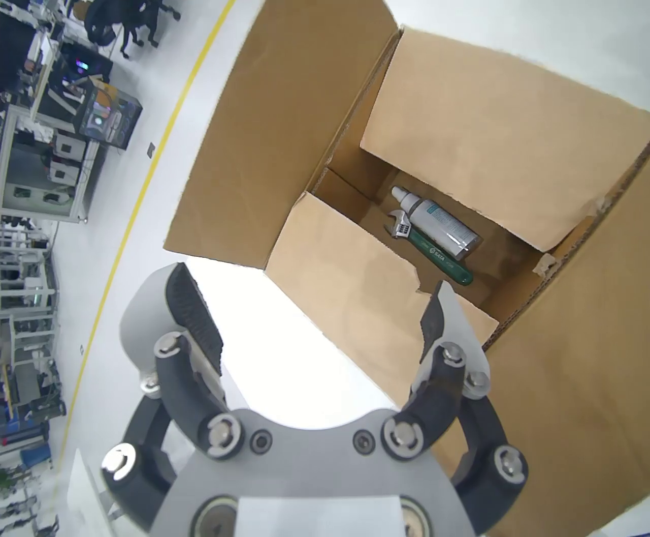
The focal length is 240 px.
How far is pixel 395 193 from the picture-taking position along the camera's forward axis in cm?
37.2

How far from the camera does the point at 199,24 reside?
68.34 inches

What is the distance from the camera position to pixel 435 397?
6.9cm

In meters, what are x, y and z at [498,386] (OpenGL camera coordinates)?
(0.145, -0.091, -0.185)

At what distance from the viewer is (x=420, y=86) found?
0.774 ft

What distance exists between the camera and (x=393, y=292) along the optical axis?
22.7cm

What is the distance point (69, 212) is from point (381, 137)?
385.4 centimetres

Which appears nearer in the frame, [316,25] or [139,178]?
[316,25]

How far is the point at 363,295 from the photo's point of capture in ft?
0.801

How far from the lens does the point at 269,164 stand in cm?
25.2

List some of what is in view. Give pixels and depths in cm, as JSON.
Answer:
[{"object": "white counter", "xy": [264, 345], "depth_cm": 53.3}, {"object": "bottle", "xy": [435, 223], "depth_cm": 33.0}, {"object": "box", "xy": [285, 127], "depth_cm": 23.7}]

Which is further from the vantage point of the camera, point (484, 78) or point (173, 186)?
point (173, 186)

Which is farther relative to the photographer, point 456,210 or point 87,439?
point 87,439

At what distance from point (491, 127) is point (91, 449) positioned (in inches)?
185.99

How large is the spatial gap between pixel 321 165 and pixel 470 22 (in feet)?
1.129

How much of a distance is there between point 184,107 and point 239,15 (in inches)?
29.12

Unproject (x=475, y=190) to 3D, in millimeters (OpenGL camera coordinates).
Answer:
(155, 78, -230)

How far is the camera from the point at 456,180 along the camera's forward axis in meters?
0.239
